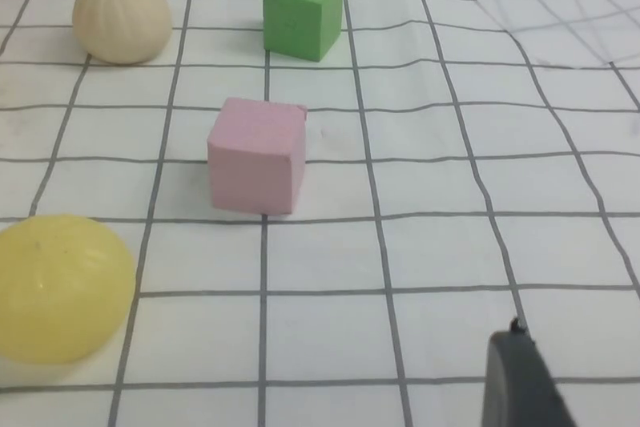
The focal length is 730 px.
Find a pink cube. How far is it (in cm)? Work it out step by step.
Location: (257, 134)
Endpoints: (248, 213), (262, 102)
Size in pixels = sqrt((262 - 248)**2 + (213 - 102)**2) = 112 px
True size ~ 4.7 cm
Depth = focal length * true size / size in pixels = 730 * 4.7 / 112 = 30.6 cm
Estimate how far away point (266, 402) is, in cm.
24.2
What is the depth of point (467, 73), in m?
0.391
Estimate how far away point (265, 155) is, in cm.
28.8
